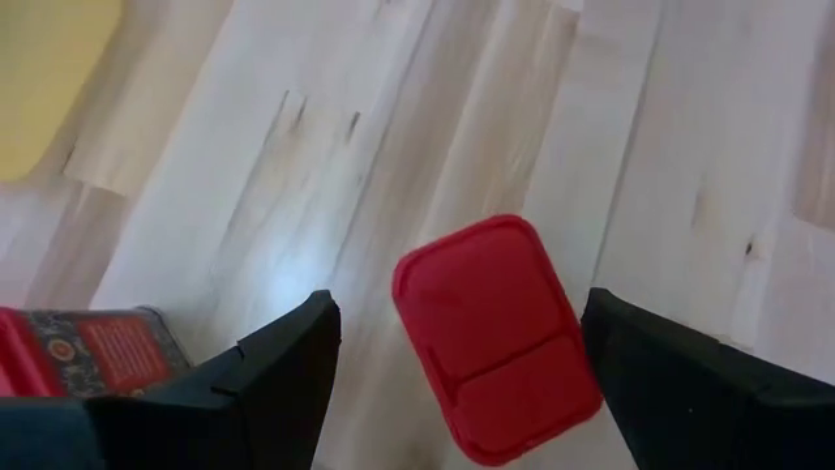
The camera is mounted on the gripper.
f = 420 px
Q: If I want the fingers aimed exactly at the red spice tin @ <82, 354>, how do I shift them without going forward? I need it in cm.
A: 11.7 centimetres to the left, 2.4 centimetres down.
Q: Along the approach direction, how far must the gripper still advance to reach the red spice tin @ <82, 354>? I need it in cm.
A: 1.5 centimetres.
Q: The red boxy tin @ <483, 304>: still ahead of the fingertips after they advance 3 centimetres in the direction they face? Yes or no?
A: No.
